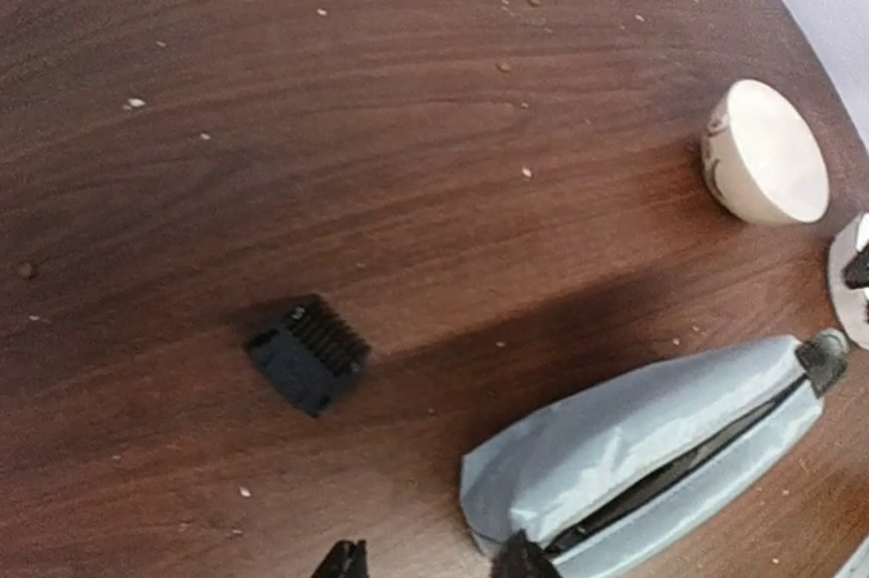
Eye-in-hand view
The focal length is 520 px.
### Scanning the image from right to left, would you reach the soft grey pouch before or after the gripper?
before

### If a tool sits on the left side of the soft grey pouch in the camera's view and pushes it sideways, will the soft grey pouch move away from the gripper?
yes

